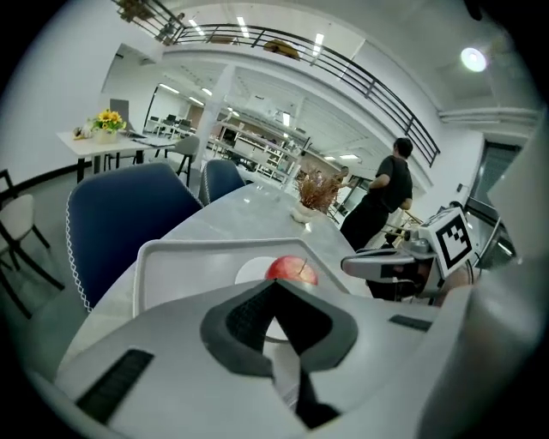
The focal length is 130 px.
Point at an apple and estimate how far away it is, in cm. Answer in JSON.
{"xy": [292, 269], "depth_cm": 17.2}
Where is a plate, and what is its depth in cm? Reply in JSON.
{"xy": [247, 273], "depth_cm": 22.5}
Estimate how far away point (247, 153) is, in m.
2.348
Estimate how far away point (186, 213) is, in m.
0.372
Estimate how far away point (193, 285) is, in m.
0.160
